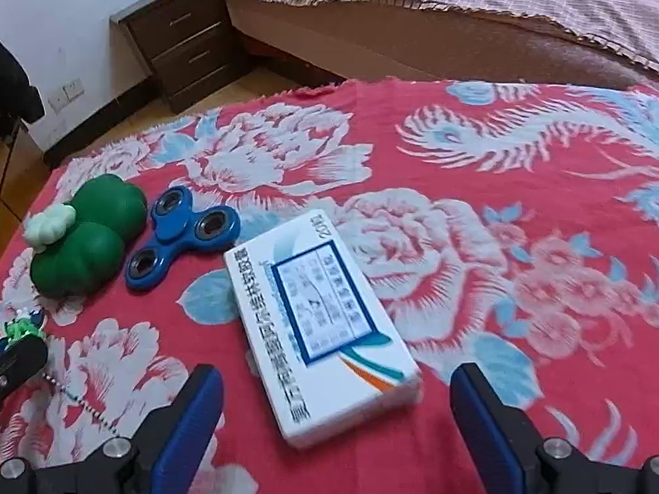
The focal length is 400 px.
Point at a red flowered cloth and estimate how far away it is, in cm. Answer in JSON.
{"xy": [564, 240], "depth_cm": 15.8}
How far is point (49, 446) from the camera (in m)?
0.15
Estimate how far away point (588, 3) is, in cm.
44.6
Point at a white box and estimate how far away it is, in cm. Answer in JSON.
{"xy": [334, 361], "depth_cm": 12.9}
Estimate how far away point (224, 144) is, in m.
0.26
